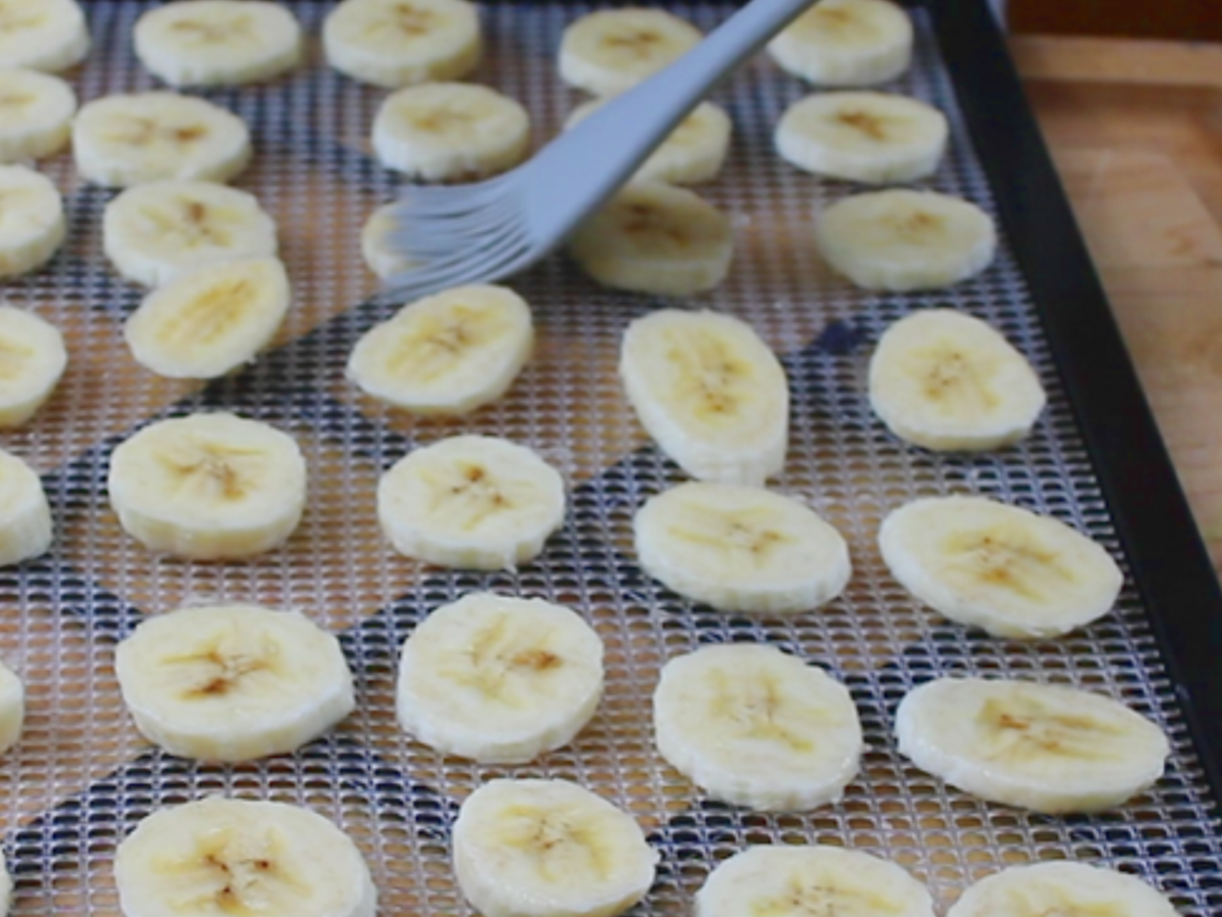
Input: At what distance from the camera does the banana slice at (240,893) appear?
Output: Approx. 44.7 cm.
